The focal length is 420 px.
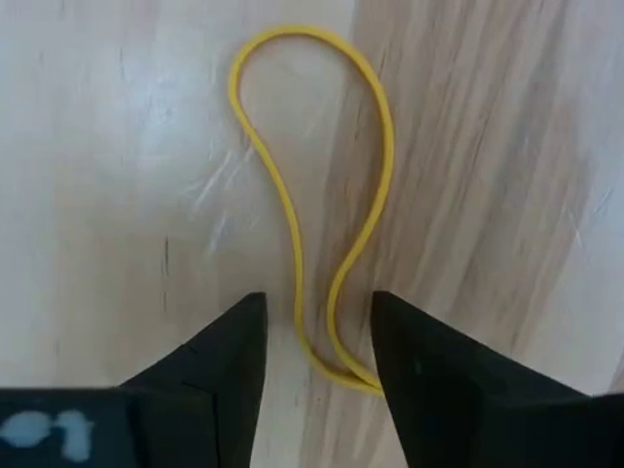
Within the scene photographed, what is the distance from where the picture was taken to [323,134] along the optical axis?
0.093 metres

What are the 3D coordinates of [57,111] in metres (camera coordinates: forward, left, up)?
(0.090, 0.056, 0.027)

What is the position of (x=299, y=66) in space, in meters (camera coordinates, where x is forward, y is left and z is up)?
(0.089, 0.003, 0.035)

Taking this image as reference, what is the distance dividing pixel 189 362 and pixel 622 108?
10.1 cm

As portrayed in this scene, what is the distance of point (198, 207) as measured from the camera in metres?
0.095

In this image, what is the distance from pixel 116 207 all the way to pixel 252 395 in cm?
5.2

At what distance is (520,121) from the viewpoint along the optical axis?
0.093m

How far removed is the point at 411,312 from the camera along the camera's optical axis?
0.298 ft

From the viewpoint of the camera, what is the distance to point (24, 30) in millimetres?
86

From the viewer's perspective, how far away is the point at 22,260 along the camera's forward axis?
0.316 feet

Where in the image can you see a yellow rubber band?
[307, 169]

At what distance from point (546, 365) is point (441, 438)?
5.0 centimetres

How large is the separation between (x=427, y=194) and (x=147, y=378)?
6.8cm

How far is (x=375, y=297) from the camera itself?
0.335 ft

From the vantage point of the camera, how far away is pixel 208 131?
0.301ft
